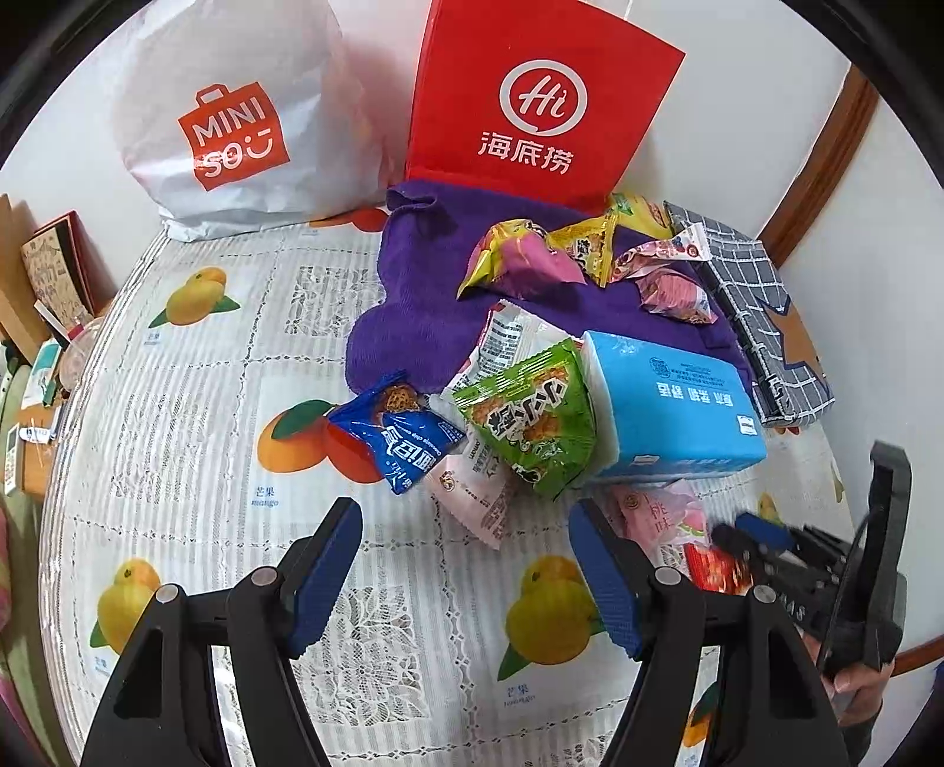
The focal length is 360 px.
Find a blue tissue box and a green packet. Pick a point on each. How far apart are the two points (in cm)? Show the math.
Blue tissue box: at (673, 407), depth ≈ 19.2 cm
Green packet: at (531, 419), depth ≈ 17.9 cm
Difference in the image plane ≈ 9.2 cm
Depth difference = 19.2 - 17.9 = 1.3 cm
Total distance = √(difference in the image plane² + depth difference²) = √(9.2² + 1.3²) = 9.3 cm
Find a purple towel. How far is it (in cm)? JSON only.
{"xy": [413, 295], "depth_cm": 22.2}
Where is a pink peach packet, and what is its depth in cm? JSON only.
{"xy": [661, 514], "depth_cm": 19.2}
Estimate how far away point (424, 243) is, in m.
0.278
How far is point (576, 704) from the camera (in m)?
0.145
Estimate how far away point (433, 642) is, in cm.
15.6
